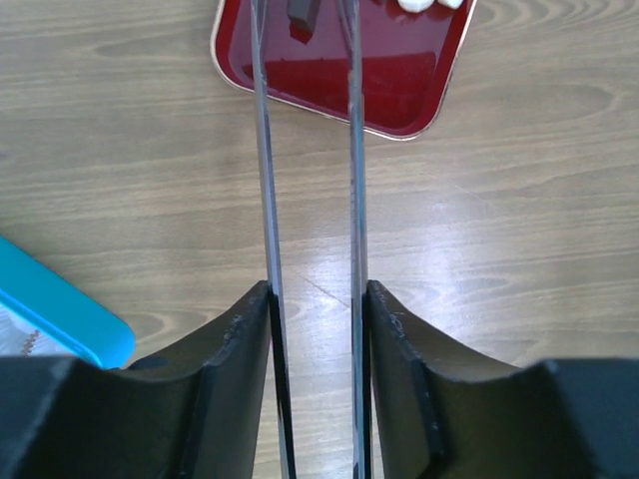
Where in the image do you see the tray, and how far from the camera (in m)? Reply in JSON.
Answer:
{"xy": [399, 79], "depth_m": 0.287}

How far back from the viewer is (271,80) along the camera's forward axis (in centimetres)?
28.4

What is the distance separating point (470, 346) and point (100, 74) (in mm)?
361

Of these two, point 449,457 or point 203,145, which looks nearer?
point 449,457

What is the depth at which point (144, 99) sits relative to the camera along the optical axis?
28.5cm

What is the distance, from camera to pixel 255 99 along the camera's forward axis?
28.6 cm

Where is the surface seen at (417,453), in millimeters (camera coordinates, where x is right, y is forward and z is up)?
(18, 73, -40)

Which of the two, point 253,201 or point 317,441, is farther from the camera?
point 317,441

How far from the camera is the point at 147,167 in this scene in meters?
0.294

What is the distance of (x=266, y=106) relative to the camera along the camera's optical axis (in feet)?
0.936

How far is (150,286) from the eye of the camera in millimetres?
310

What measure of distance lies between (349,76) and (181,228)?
0.563 feet

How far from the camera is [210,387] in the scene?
6.8cm

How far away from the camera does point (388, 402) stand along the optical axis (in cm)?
10.3

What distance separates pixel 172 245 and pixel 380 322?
23.6 centimetres

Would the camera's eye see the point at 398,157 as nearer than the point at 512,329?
Yes

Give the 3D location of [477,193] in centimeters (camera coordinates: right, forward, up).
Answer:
(12.3, 30.8, 3.9)

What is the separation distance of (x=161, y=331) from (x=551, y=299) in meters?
0.327
